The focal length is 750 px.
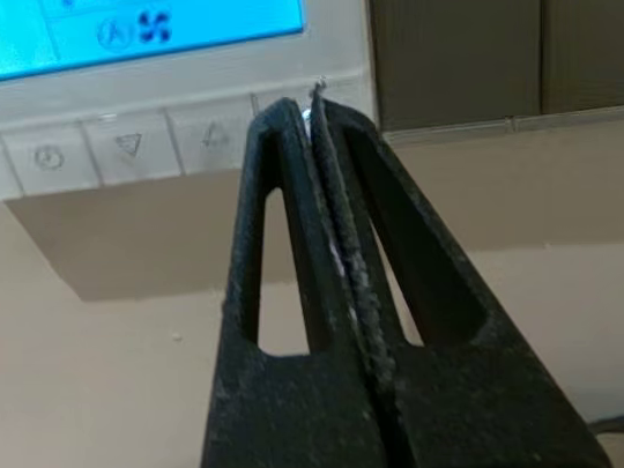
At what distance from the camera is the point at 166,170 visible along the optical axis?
135 mm

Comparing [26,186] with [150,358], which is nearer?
[26,186]

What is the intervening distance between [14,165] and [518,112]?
0.09 meters

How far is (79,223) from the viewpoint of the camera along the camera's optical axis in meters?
0.16

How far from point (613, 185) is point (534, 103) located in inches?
1.77

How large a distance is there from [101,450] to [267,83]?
132mm

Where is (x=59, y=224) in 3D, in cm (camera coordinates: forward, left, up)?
(16.3, 5.7, 0.2)

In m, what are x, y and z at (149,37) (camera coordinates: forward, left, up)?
(0.120, 0.027, 0.033)

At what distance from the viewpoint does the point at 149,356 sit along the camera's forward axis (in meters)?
0.19

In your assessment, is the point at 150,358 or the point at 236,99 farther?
the point at 150,358

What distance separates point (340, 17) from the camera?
12.0cm

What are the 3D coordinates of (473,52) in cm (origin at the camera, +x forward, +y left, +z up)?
(12.7, -2.7, 3.1)

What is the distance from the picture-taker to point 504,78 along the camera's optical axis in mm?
130

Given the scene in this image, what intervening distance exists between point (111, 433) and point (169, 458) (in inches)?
0.72

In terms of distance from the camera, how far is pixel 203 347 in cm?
18.8

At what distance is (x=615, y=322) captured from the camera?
19.2 cm

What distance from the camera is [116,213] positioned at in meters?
0.16

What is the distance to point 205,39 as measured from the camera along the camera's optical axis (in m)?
0.12

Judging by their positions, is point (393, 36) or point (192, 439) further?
point (192, 439)

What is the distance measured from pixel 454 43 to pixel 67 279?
10.4 cm

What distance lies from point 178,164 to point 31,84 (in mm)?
30
